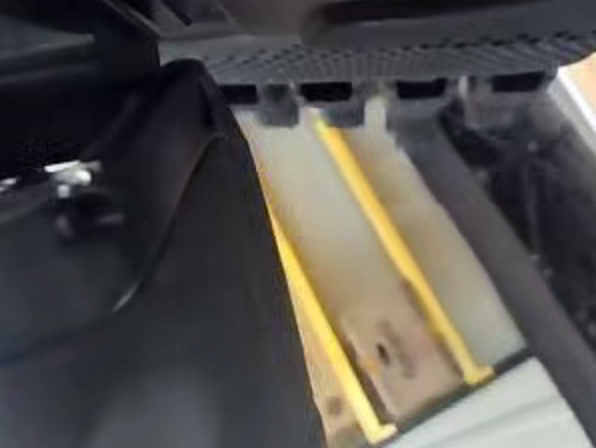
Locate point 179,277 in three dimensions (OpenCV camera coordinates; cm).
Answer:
(-1.2, 0.5, 6.0)

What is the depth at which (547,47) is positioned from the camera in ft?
0.232

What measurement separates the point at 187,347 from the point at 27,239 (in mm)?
19

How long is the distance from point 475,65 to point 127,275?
5.4 cm

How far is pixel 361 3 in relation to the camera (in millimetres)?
62

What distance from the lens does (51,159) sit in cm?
6.2

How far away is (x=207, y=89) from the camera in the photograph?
0.073 m

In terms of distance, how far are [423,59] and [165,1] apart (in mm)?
34

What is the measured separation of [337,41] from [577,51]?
1.19 inches

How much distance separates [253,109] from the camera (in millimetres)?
106

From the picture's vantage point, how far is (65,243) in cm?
4.9

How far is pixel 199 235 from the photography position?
65 mm

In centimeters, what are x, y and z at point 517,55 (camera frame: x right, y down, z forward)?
(2.8, -2.1, 7.4)

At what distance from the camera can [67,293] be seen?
0.050m

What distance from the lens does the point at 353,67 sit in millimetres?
82

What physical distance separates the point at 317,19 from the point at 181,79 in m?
0.017

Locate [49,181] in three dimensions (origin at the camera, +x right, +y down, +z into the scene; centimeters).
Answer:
(-2.0, -0.4, 5.0)
